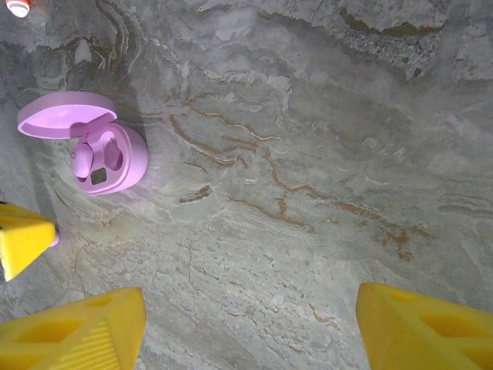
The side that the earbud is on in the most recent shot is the left.
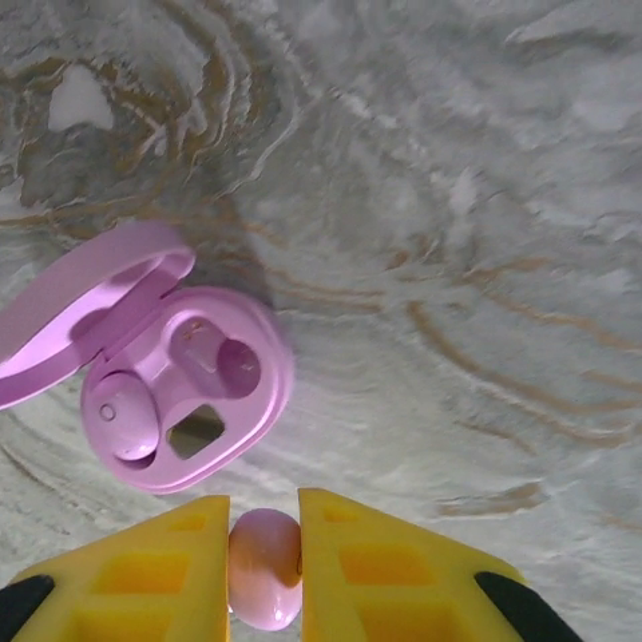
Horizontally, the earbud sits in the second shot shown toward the left.
